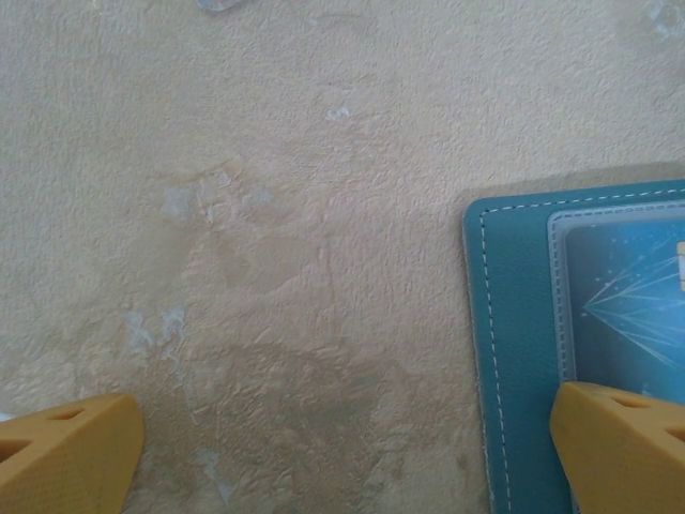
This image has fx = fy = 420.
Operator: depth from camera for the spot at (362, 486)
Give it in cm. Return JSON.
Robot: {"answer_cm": 9.6}
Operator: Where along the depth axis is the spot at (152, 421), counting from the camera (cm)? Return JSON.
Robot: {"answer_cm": 9.6}
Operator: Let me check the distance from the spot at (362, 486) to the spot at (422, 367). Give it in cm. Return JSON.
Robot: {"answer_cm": 3.1}
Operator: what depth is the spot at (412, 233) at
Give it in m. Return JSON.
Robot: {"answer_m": 0.100}
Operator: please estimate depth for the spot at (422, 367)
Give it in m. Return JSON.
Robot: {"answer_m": 0.098}
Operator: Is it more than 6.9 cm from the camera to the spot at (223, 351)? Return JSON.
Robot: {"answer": true}
